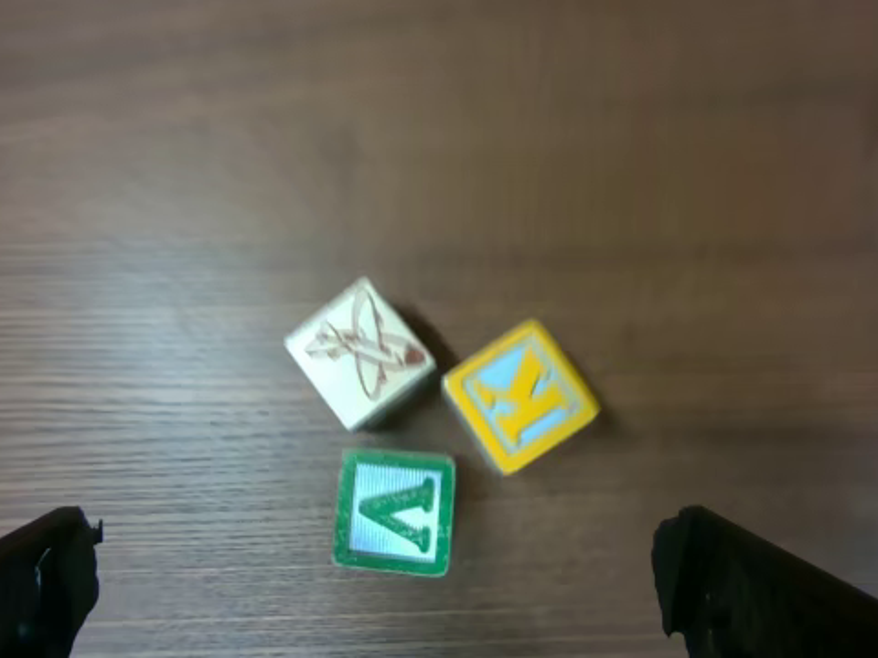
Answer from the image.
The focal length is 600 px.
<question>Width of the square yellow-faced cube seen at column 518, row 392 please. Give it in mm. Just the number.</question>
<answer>31</answer>
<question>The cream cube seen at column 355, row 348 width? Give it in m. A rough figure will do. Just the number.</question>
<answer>0.03</answer>
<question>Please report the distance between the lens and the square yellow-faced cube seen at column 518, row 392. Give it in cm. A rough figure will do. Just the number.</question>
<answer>15</answer>
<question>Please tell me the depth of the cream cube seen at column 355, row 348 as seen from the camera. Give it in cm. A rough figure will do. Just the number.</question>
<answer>16</answer>
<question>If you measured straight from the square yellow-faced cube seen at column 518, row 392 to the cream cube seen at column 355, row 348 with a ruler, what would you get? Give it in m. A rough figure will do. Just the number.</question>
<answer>0.04</answer>
